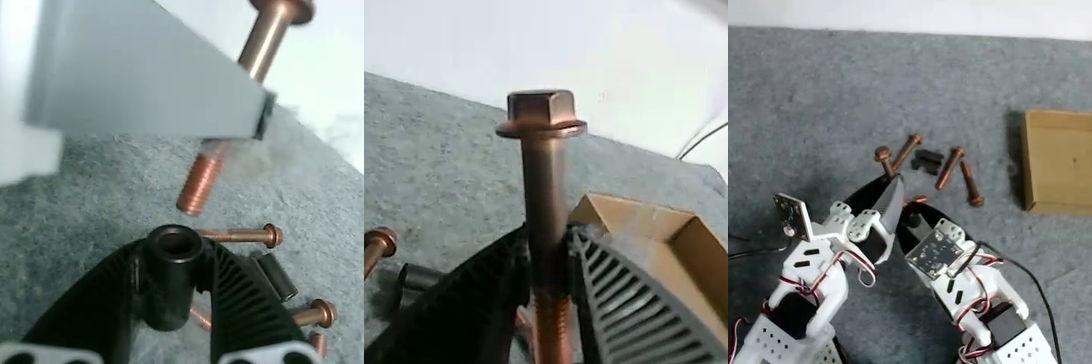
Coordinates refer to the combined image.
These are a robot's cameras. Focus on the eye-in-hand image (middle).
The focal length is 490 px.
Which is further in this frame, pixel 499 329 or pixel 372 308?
pixel 372 308

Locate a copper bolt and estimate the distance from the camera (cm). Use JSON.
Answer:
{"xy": [543, 184], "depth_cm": 10.7}

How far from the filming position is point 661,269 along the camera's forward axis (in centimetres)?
44.1

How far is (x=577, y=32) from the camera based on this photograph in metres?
0.520

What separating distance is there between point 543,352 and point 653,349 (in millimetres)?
47

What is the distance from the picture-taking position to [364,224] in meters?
0.301

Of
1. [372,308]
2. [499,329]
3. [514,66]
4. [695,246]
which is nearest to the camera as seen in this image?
[499,329]

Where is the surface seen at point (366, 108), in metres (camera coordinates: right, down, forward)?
(-0.147, -0.060, 0.404)

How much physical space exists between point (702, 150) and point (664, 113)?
12.1 centimetres

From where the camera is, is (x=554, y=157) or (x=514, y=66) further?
(x=514, y=66)

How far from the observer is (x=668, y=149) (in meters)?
0.722

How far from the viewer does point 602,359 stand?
0.081 m

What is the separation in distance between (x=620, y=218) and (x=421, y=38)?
0.248m

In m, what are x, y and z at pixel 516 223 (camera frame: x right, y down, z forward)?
(-0.023, 0.033, 0.384)

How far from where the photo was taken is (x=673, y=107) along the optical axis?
66.4 centimetres

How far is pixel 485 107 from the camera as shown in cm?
52.3

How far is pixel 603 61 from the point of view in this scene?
0.560m

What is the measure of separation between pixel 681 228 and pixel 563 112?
401 mm
